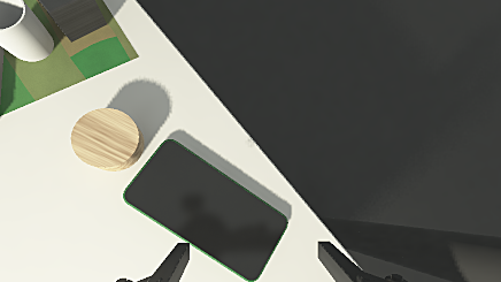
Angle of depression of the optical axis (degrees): 70
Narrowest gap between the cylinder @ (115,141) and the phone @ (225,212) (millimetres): 9
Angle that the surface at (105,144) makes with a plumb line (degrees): 90
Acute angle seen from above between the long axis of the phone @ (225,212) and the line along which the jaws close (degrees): 34
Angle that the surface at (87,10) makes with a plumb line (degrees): 0
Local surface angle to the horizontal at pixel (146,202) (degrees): 0
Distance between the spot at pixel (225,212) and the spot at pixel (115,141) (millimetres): 118
